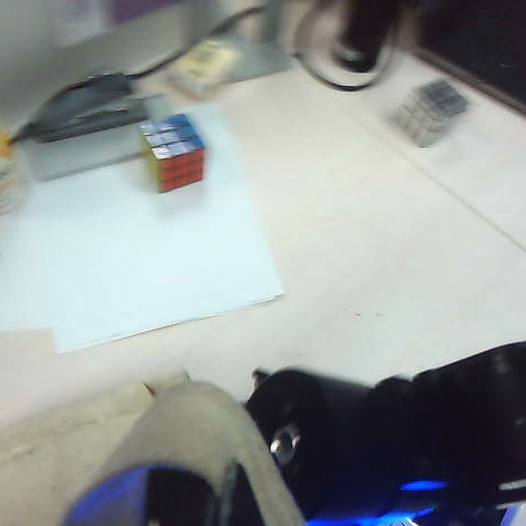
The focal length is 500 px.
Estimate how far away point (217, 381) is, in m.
0.506
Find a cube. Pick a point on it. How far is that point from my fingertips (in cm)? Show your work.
Where the fingertips would meet: pixel (223, 471), depth: about 9.5 cm
Cube: pixel (175, 149), depth: about 57.1 cm
Forward = object depth - fingertip depth = 57.1 - 9.5 = 47.6 cm
Right of the fingertips: about -10.0 cm
Down from the fingertips: about -17.2 cm
Total distance = sqrt(forward^2 + right^2 + down^2) = sqrt(47.6^2 + (-10.0)^2 + (-17.2)^2) = 51.6 cm
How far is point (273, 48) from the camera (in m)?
0.766
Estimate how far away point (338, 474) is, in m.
0.193
